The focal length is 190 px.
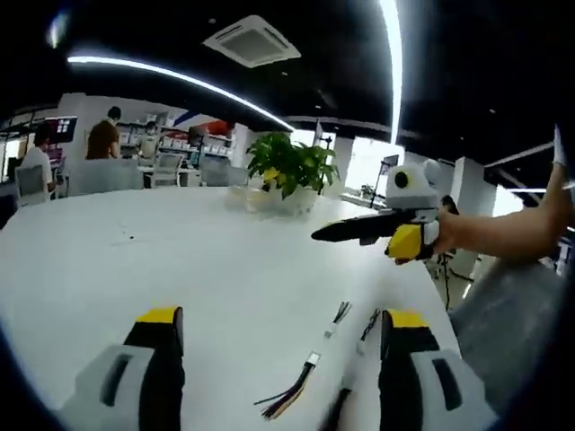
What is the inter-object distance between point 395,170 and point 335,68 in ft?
10.59

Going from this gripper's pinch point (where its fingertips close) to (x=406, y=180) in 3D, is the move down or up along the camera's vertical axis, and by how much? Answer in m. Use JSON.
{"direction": "up", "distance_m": 0.107}

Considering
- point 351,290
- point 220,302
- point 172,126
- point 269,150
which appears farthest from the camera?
point 172,126

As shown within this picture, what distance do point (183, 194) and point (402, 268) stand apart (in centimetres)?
92.1

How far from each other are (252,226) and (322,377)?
1.429ft

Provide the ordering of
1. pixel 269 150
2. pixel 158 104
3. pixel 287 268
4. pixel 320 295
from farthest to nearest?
pixel 158 104, pixel 269 150, pixel 287 268, pixel 320 295

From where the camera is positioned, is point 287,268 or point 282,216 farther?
point 282,216

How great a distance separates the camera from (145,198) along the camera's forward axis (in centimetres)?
60.2

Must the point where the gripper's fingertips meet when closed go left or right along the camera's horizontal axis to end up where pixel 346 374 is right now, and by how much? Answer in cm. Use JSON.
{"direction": "right", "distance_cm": 6.0}

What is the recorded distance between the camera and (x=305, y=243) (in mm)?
468

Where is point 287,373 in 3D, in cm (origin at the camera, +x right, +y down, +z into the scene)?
(0.2, 13.3, 13.1)

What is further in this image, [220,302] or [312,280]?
[312,280]

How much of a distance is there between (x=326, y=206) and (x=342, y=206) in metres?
0.26

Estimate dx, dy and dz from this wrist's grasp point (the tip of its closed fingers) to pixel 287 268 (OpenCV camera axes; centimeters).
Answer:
(0.5, 2.9, 20.6)

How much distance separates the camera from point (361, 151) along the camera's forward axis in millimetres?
4924

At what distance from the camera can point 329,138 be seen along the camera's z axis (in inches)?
82.50

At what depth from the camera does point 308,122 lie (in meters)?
5.42

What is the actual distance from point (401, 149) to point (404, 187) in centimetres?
555.7

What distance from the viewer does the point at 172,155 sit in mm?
2432

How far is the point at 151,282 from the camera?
0.20 metres

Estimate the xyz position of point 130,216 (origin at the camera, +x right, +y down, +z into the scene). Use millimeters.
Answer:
(-427, -18, 395)

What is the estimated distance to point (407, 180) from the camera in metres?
0.21

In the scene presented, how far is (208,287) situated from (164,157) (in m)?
2.91

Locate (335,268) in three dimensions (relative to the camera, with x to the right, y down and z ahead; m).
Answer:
(0.098, 0.090, 0.359)

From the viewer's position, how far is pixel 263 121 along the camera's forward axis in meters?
5.65

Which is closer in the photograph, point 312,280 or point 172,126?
point 312,280

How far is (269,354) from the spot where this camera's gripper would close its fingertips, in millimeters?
80
